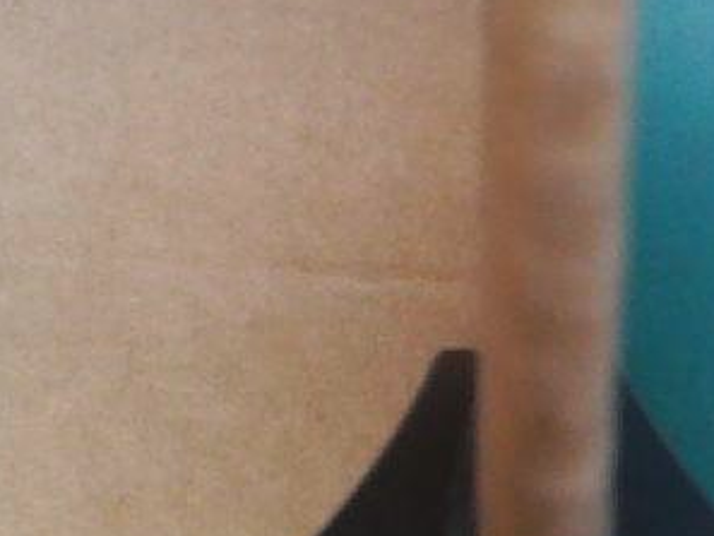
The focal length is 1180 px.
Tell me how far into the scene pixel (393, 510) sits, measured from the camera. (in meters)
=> 0.090 meters
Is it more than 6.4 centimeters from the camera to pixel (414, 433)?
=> Yep
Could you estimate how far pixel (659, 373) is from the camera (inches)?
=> 12.1 inches
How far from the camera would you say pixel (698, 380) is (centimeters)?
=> 30.2 centimeters
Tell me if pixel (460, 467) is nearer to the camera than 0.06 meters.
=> Nope
